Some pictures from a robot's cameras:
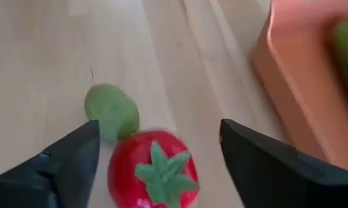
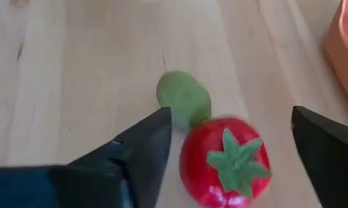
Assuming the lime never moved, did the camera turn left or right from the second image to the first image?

right

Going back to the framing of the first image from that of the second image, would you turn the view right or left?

right

